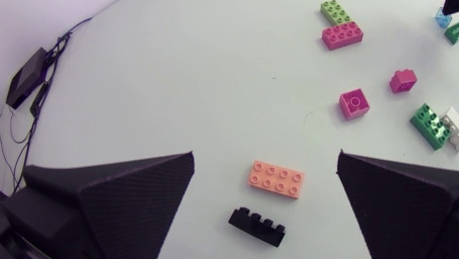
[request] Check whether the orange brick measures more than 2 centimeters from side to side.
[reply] Yes.
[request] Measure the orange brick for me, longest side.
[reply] 6.2 centimeters.
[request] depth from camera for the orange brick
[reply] 25.6 centimeters.
